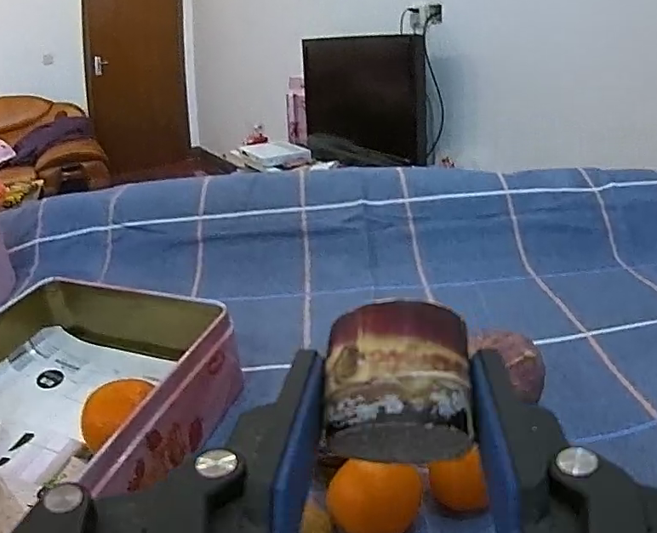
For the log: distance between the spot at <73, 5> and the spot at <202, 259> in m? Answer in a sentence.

The Euclidean distance from the spot at <73, 5> to the spot at <202, 259> measures 4.13 m.

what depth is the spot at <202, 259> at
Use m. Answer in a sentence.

The picture puts the spot at <202, 259> at a depth of 0.43 m.

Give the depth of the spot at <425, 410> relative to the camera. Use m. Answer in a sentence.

From the lens, the spot at <425, 410> is about 0.10 m away.

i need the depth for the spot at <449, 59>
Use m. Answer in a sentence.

The distance from the camera to the spot at <449, 59> is 1.62 m.

